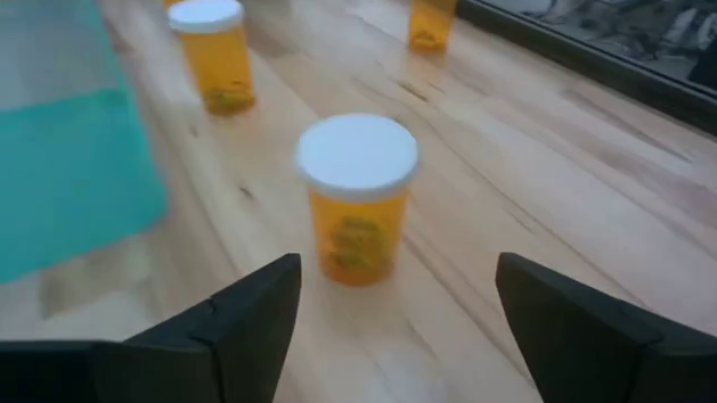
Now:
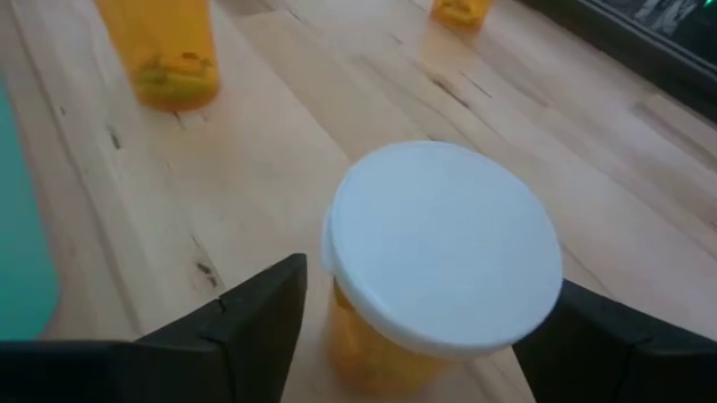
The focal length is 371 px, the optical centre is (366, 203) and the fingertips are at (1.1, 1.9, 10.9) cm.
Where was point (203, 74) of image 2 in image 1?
[244, 93]
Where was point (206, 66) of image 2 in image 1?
[246, 88]
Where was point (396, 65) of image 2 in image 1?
[376, 79]
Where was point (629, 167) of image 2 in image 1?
[549, 130]
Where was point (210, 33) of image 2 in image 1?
[248, 68]
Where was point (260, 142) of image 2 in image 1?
[281, 128]
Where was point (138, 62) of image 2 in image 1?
[205, 88]
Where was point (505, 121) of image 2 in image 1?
[452, 106]
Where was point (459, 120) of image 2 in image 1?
[418, 108]
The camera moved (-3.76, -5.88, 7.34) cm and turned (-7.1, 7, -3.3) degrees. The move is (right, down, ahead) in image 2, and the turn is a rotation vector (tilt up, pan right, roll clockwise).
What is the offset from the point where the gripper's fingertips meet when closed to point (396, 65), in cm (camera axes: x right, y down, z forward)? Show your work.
Same point in image 1: (376, 79)
Lens distortion: small
Without the rotation = (376, 79) rotated by (7.1, -7, 3.3) degrees = (339, 24)
Shift in x = 339 − 396 = -57 px
Pixels from centre = 339 − 366 = -27 px
Depth = (focal length × move right − pixels from centre × move ahead) ÷ shift = (371 × (-3.76) − (-27) × 7.34) ÷ (-57) = (-1394.96 − (-198.18)) ÷ (-57) = -1196.78 ÷ (-57) = 21.0 cm
Right of the camera = (x − centre x) × depth ÷ focal length = (396 − 366) × 21.0 ÷ 371 = 1.7 cm
Down from the camera = (y − centre y) × depth ÷ focal length = (65 − 203) × 21.0 ÷ 371 = -7.8 cm
Offset = (right, down, depth) − fingertips = (1.7, -7.8, 21.0) − (1.1, 1.9, 10.9) = (0.6, -9.7, 10.1) cm
Between the fingers? no
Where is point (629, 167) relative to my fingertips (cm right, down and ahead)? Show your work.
Same point in image 1: (549, 130)
Lens distortion: small
Without the rotation = (549, 130) rotated by (7.1, -7, 3.3) degrees = (505, 95)
Shift in x = 505 − 629 = -124 px
Pixels from centre = 505 − 366 = 139 px
Depth = (focal length × move right − pixels from centre × move ahead) ÷ shift = (371 × (-3.76) − 139 × 7.34) ÷ (-124) = (-1394.96 − 1020.26) ÷ (-124) = -2415.22 ÷ (-124) = 19.5 cm
Right of the camera ≈ 14.1 cm
Down from the camera ≈ -1.9 cm
Offset = (right, down, depth) − fingertips = (14.1, -1.9, 19.5) − (1.1, 1.9, 10.9) = (13.0, -3.8, 8.6) cm
Between the fingers? no
